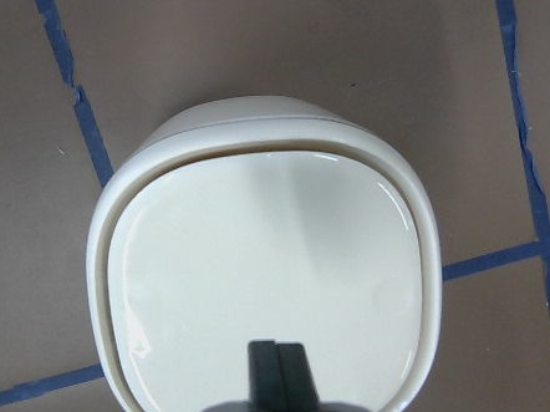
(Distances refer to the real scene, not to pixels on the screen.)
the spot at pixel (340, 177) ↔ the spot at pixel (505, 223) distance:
20.0 cm
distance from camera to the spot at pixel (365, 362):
22.2 cm
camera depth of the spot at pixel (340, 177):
20.1 cm
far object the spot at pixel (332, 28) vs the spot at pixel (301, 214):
the spot at pixel (332, 28)
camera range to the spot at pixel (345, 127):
20.3 cm
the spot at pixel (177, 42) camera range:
31.1 cm
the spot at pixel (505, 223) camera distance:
36.1 cm
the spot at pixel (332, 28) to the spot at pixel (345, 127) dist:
13.5 cm
